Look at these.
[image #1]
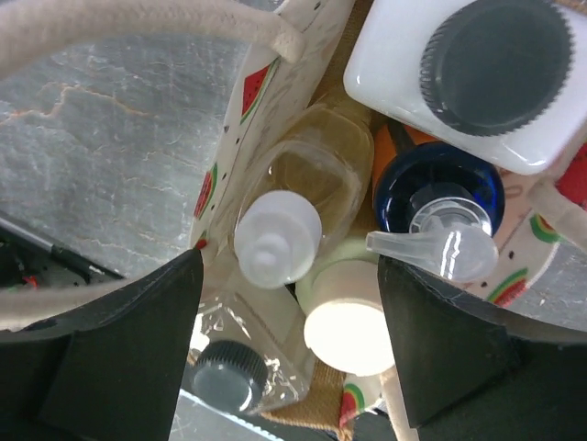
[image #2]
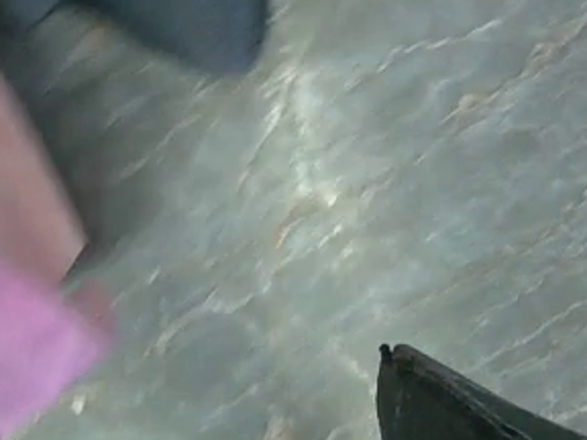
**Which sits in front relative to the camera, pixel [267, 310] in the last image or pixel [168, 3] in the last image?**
pixel [168, 3] in the last image

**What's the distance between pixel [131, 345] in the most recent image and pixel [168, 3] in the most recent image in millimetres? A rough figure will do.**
about 116 mm

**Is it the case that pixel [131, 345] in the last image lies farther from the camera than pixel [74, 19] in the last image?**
yes

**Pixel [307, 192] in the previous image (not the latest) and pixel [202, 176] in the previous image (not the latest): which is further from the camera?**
pixel [202, 176] in the previous image (not the latest)

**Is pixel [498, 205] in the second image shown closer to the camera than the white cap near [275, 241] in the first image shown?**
no

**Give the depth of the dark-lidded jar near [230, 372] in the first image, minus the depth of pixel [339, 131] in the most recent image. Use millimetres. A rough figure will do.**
-87 mm

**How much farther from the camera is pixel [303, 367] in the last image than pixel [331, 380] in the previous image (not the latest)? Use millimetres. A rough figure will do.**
64 mm

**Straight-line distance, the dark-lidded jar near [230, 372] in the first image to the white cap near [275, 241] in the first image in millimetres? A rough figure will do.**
about 76 mm

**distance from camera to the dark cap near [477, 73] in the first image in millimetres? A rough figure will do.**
about 93 mm

